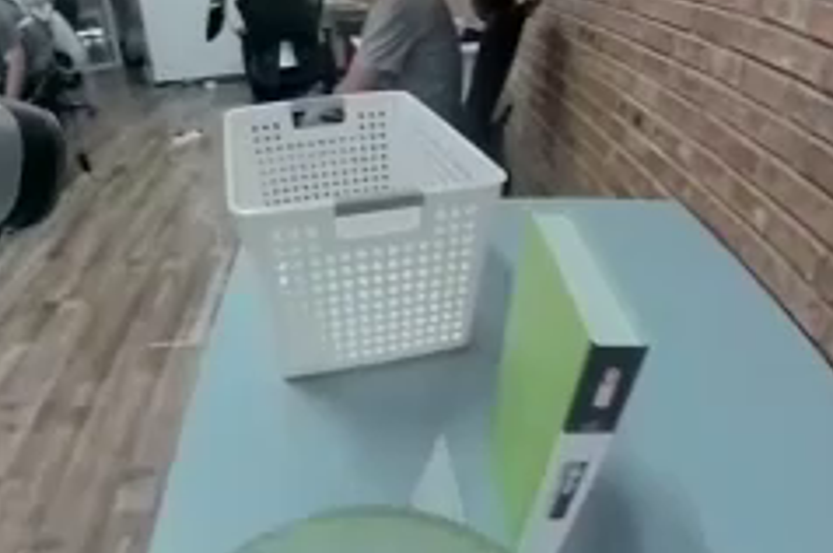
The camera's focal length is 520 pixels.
the basket located at 358,197 width (real) (centimetres) = 22.5
